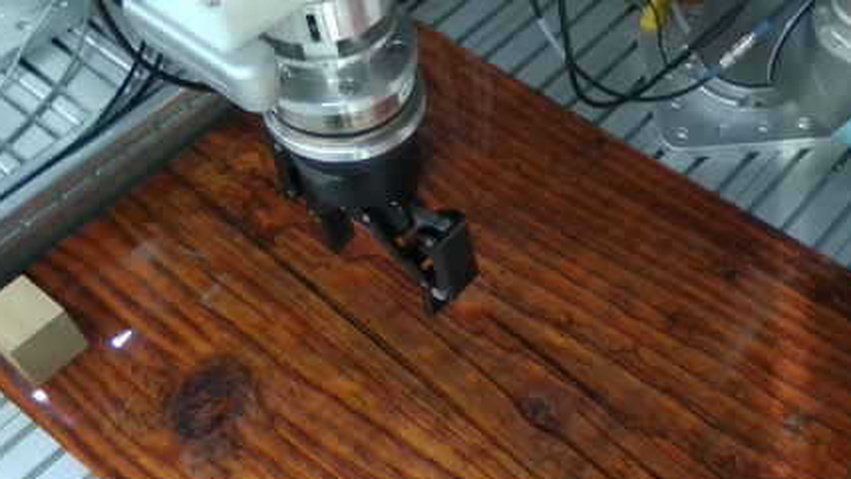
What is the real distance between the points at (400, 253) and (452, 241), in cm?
4.1
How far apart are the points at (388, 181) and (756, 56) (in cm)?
54.7
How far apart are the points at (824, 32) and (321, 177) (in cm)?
53.6
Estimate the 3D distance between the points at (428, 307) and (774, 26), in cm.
50.5
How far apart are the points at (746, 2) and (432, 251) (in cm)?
52.7
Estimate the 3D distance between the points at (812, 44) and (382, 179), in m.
0.527
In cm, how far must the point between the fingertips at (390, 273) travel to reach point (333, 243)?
4.6
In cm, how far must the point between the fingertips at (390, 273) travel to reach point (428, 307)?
5.0
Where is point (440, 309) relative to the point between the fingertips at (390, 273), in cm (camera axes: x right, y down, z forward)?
3.9, 2.7, -2.9
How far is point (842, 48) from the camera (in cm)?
83.1
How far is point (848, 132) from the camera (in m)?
0.892
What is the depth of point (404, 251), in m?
0.572
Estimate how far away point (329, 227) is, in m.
0.633
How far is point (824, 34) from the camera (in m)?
0.841
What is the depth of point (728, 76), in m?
0.987
